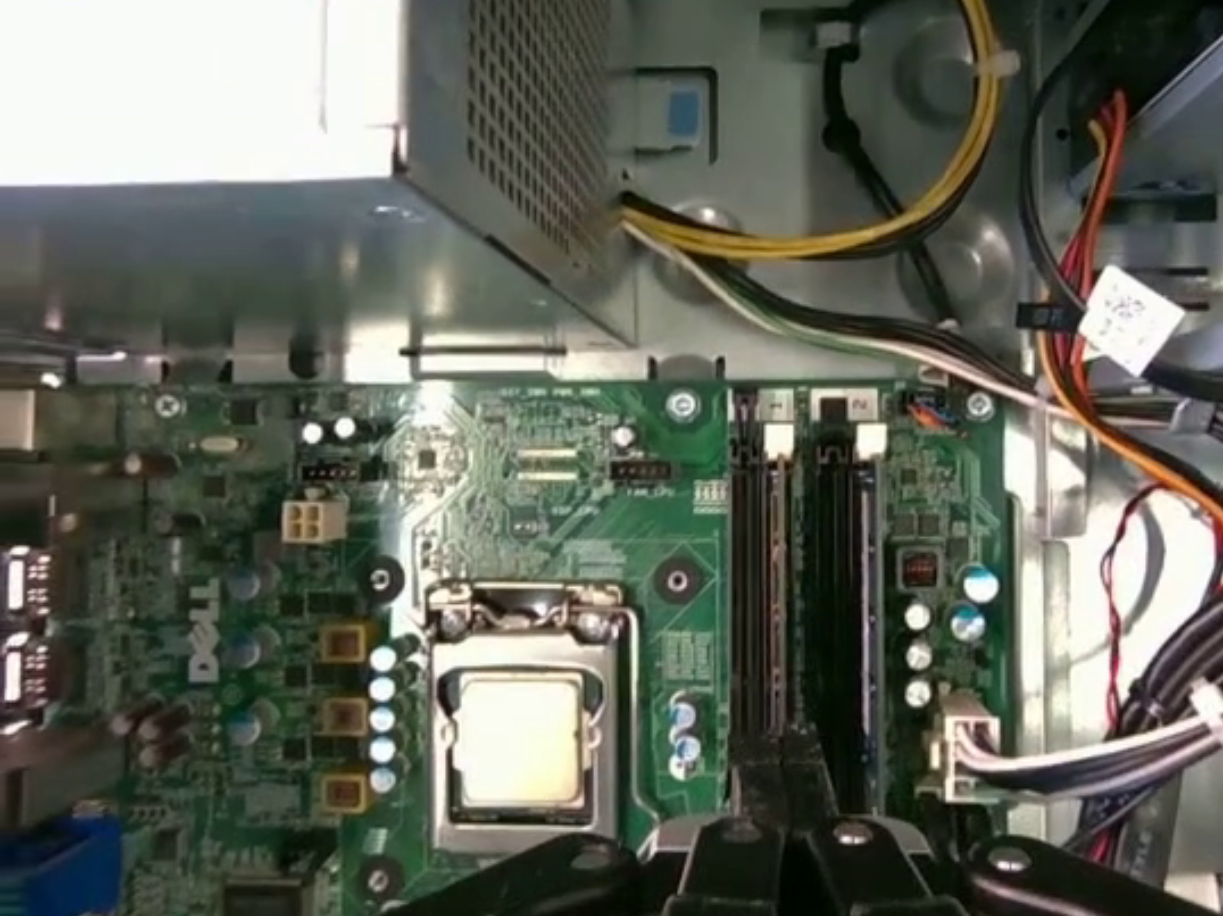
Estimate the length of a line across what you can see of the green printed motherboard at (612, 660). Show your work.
Physical size ≈ 23.4 cm
Edges: (70, 670), (1007, 654)
Apparent size = √((1007 - 70)² + (670 - 654)²) = 937 px
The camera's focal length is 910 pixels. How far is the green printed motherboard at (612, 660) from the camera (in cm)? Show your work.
Depth = focal length × physical size / apparent size = 910 × 23.4 / 937 = 22.7 cm
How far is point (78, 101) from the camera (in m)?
0.086
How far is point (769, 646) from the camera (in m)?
0.217
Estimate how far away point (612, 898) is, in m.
0.097
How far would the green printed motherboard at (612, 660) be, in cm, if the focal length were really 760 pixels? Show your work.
Depth = focal length × physical size / apparent size = 760 × 23.4 / 937 = 19.0 cm
